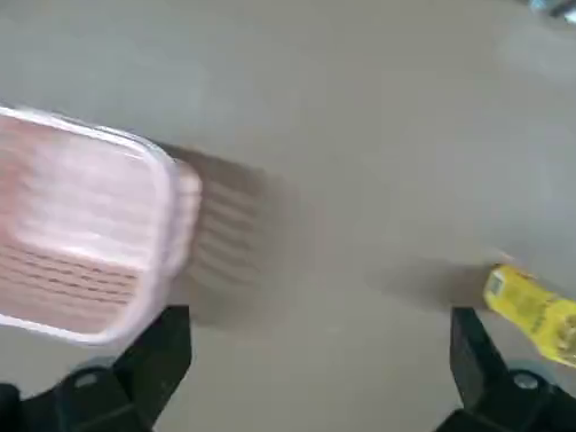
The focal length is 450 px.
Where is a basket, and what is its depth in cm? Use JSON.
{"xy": [88, 209], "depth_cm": 56.8}
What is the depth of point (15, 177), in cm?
55.8
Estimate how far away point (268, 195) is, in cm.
58.0
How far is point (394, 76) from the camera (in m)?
0.585
